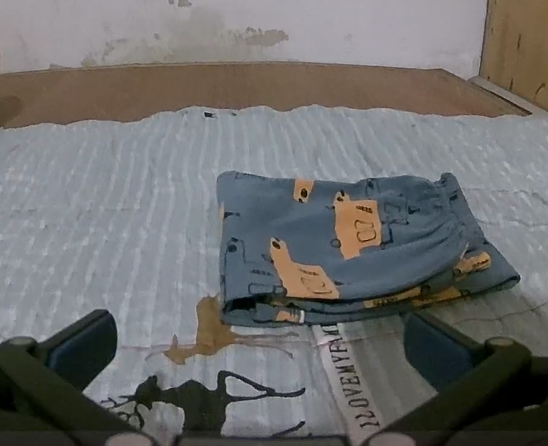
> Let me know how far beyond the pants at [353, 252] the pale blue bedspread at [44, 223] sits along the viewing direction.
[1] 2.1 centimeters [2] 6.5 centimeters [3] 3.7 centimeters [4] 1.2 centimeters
[2] 6.5 centimeters
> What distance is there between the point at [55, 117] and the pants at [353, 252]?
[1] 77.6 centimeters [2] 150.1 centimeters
[1] 77.6 centimeters
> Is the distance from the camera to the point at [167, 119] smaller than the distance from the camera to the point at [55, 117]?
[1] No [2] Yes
[2] Yes
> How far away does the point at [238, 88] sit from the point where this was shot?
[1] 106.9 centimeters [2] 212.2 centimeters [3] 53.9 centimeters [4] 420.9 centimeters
[1] 106.9 centimeters
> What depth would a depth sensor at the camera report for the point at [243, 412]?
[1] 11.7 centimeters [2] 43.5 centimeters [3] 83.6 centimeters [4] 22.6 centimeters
[4] 22.6 centimeters
